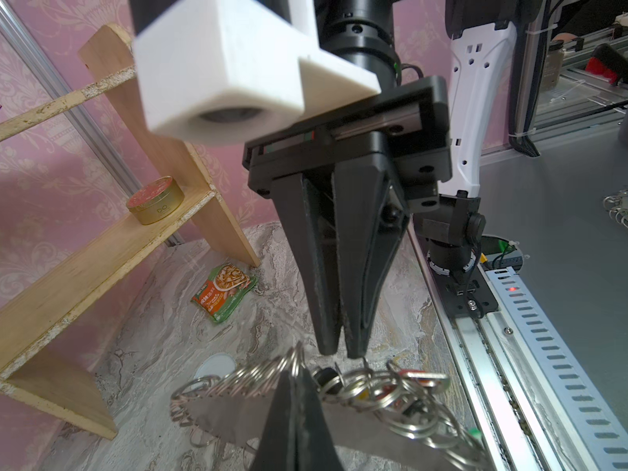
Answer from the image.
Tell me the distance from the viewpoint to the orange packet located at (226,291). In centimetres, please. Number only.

58.3

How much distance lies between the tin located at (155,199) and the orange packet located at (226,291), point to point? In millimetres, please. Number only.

234

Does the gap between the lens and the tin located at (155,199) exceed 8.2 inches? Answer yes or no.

yes

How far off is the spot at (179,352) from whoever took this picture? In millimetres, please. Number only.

524

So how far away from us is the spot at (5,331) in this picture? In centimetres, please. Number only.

36.7

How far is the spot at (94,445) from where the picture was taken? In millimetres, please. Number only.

437

